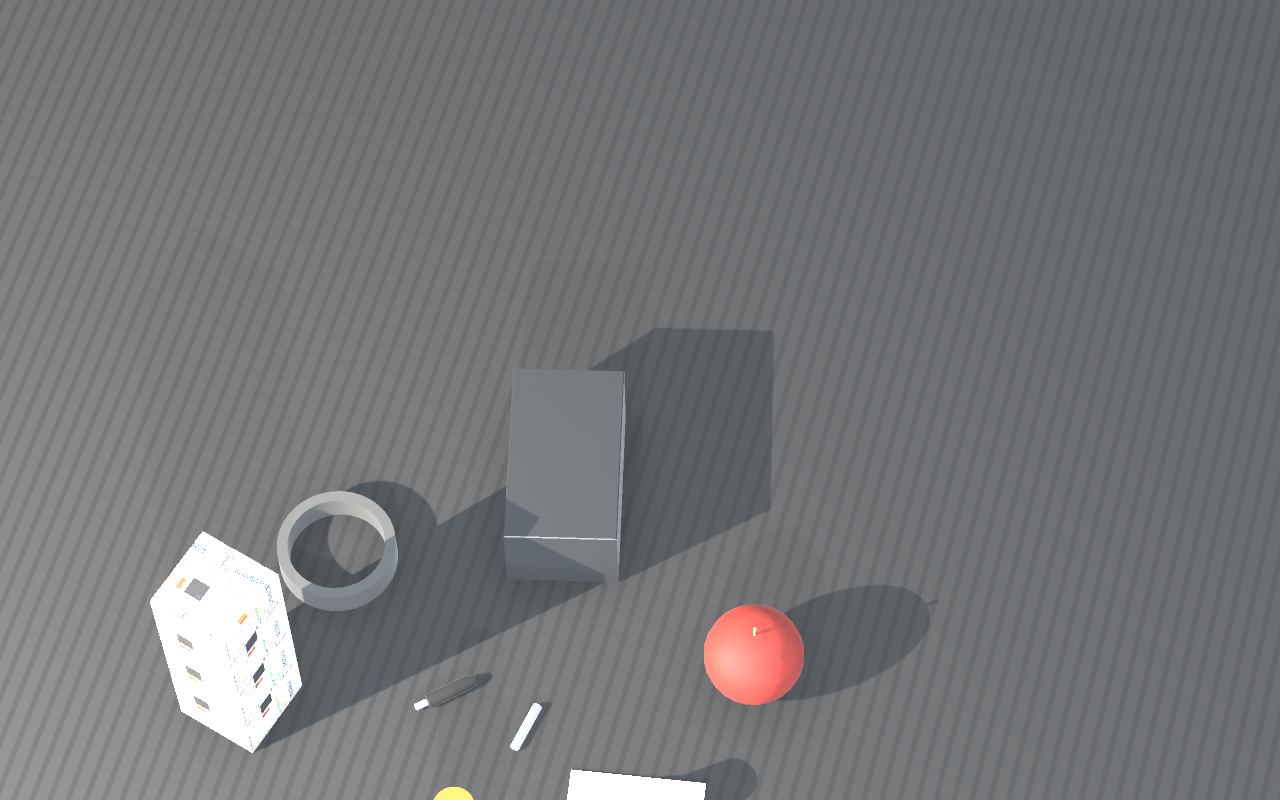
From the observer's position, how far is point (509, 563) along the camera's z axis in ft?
9.524

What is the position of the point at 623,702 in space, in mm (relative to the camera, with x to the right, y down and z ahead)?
(-13, 231, 2876)

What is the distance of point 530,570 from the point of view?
291.2cm

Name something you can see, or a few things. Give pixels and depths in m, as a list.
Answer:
- box (565, 475): 2.888 m

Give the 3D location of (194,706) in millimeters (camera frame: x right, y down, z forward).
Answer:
(-337, 232, 2848)

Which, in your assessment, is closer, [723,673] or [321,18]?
[723,673]

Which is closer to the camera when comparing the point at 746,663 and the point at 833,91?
the point at 746,663

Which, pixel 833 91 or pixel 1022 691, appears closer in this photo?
pixel 1022 691

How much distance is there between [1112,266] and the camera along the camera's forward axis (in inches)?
120.45

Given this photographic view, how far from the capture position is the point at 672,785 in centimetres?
283.9

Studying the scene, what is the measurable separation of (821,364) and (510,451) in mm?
281

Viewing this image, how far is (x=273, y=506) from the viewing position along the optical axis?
2.961 meters

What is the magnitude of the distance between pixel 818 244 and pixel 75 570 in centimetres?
65.6

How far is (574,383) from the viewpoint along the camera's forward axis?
2.927 meters

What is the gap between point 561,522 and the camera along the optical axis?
286.8 centimetres

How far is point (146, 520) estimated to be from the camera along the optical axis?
2957mm

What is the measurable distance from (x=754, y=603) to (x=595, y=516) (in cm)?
14.8

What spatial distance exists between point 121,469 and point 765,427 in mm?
512
